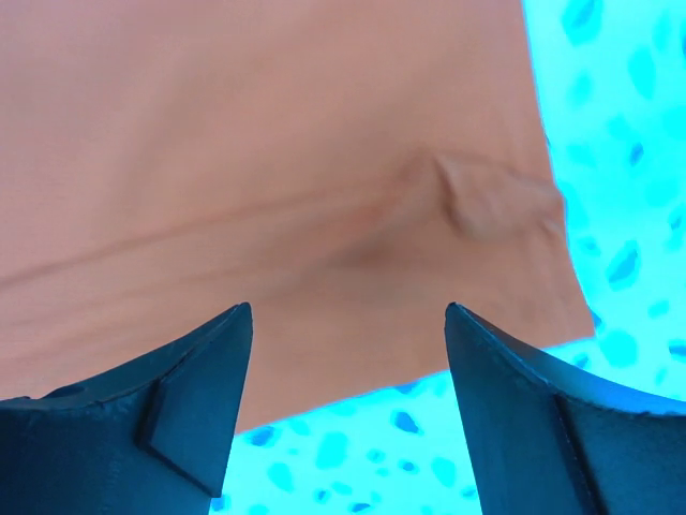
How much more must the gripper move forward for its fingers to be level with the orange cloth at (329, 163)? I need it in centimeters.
Roughly 7.9 centimeters ahead of the tips.
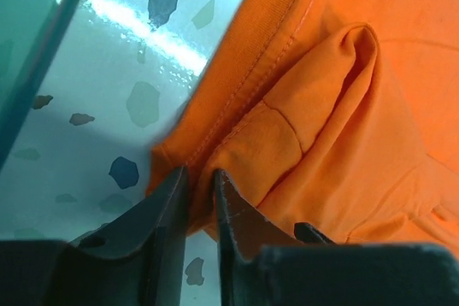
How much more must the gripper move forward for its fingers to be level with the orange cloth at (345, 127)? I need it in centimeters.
Roughly 2.8 centimeters ahead of the tips.
